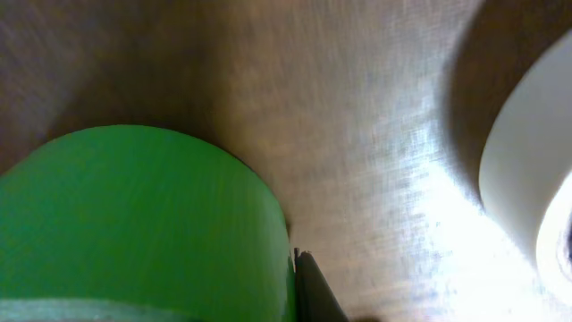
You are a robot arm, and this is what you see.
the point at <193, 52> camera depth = 0.070 m.
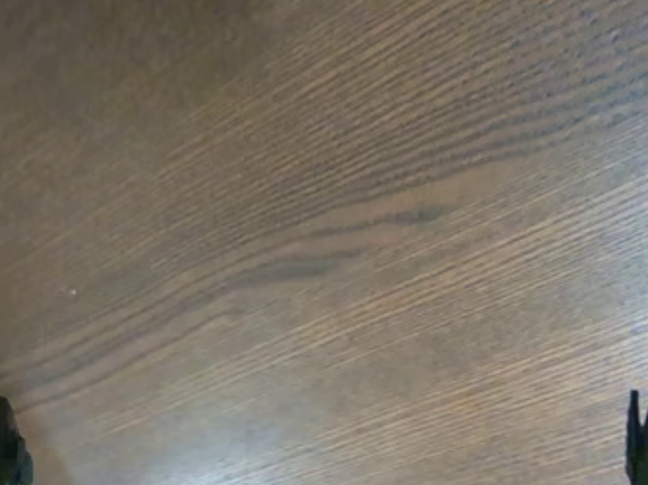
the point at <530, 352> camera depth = 0.253 m.
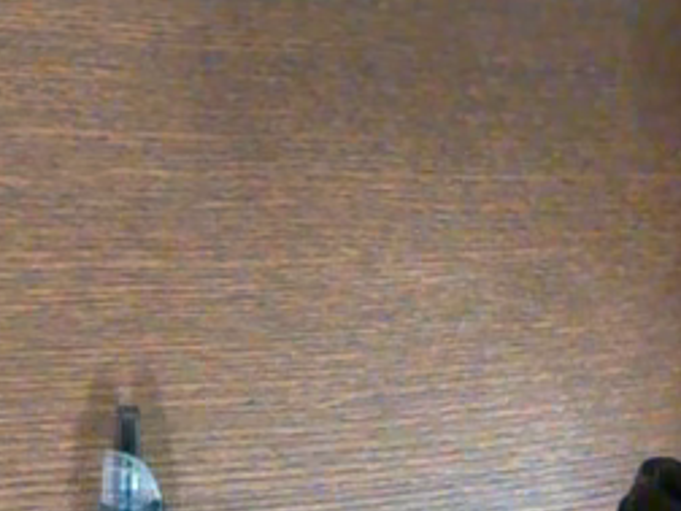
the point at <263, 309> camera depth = 0.205 m.
